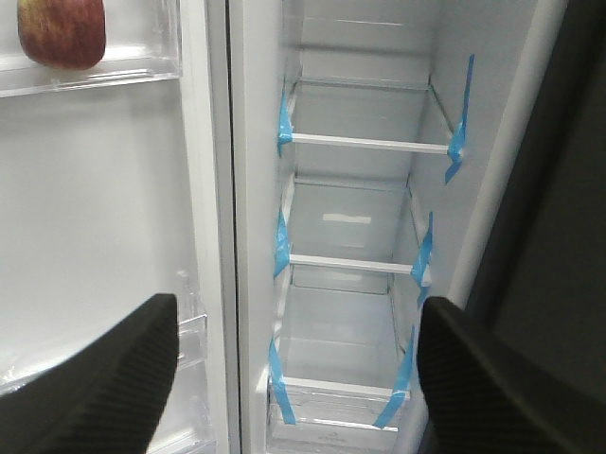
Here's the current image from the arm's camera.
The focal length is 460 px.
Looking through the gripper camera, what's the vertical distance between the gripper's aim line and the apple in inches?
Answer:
2.7 up
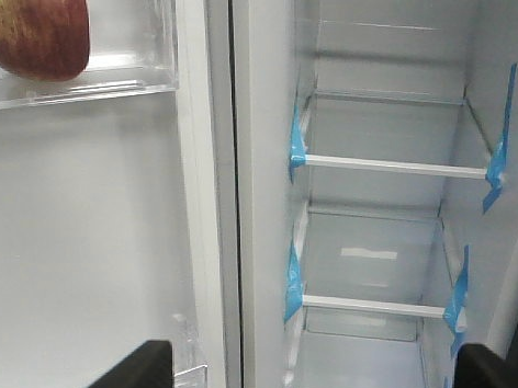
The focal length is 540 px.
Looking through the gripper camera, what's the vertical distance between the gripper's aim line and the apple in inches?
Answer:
2.7 up
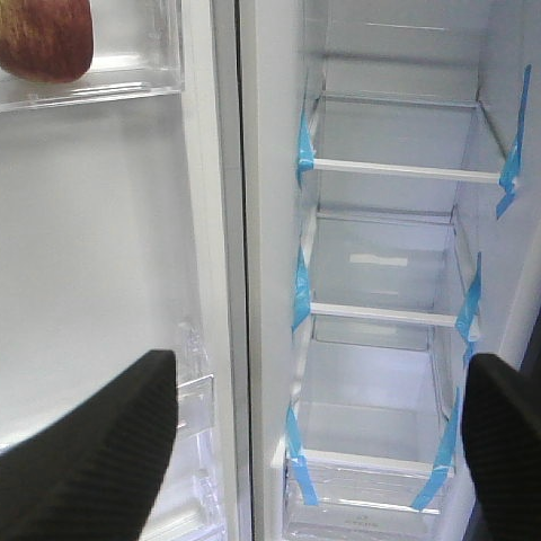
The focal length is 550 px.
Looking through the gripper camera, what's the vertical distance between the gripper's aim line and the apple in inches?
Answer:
2.7 up
